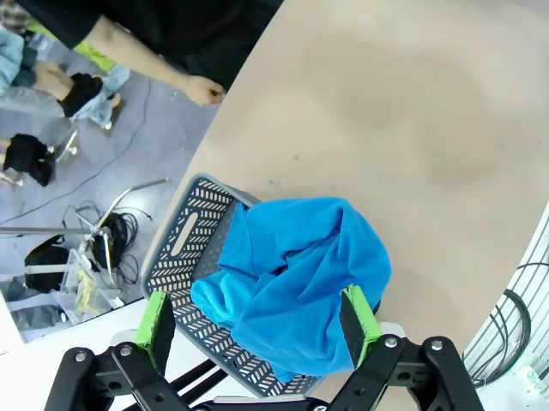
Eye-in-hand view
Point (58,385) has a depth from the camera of 0.2 feet.
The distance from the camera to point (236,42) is 2.2 feet.
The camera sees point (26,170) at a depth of 6.8 feet.
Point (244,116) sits 1.8 feet from the camera.
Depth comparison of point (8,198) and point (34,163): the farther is point (8,198).
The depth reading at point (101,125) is 6.2 feet.
